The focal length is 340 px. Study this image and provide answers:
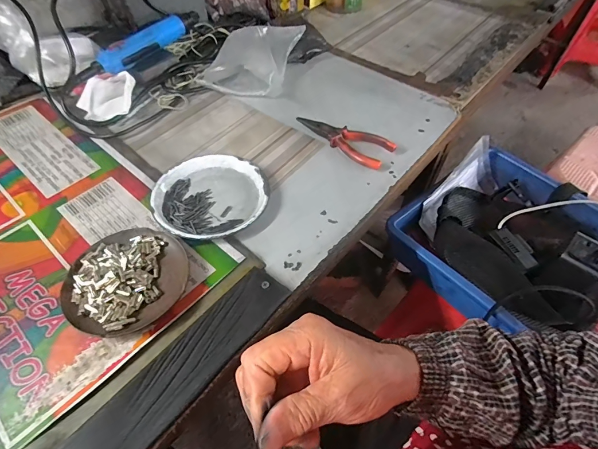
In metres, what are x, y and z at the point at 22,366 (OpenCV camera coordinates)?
(-0.240, 0.124, 0.297)

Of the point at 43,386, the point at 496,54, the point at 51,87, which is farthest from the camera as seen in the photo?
the point at 496,54

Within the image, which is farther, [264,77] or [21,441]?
[264,77]

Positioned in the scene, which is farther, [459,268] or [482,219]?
[482,219]

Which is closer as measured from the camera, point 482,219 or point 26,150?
point 26,150

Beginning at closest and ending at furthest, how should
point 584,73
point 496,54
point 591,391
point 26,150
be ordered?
point 591,391
point 26,150
point 496,54
point 584,73

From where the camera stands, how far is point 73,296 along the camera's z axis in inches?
12.71

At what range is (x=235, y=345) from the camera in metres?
0.300

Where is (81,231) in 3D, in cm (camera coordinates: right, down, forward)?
(-24.4, 0.9, 38.8)

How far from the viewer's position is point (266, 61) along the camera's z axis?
0.567 m

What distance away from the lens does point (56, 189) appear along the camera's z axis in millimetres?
428

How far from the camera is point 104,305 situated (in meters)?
0.313

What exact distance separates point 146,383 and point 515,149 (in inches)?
72.19

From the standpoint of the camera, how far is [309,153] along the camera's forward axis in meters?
0.476

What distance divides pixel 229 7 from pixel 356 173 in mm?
501

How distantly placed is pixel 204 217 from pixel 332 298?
2.295 feet

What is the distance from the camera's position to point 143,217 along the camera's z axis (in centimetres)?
40.2

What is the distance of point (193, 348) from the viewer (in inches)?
11.86

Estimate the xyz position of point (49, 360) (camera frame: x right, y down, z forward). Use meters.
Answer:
(-0.220, 0.121, 0.301)

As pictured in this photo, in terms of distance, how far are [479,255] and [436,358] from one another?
0.308 m

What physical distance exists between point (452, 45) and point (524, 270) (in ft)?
1.601

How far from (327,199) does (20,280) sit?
33.9 centimetres

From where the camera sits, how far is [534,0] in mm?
835
